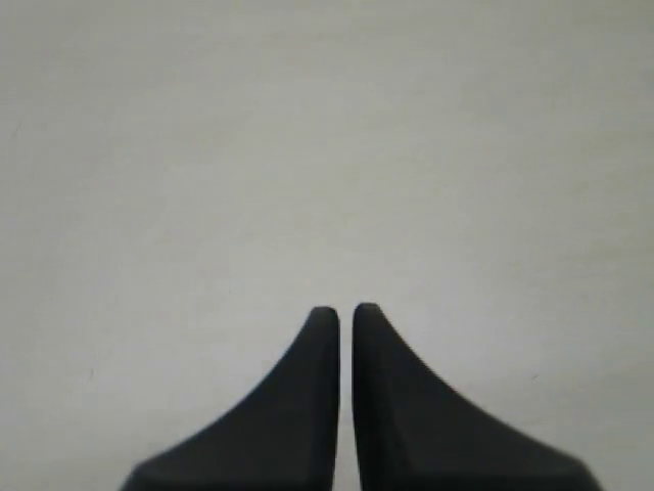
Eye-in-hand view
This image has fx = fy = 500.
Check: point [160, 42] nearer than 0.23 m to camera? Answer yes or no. No.
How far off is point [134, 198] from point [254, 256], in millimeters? About 110 mm apart.
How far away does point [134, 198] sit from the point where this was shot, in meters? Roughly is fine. About 0.41 m from the camera.
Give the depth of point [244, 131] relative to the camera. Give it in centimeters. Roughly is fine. 43 cm.
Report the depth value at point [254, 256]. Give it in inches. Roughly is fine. 16 in from the camera.
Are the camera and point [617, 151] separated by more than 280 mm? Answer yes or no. Yes.
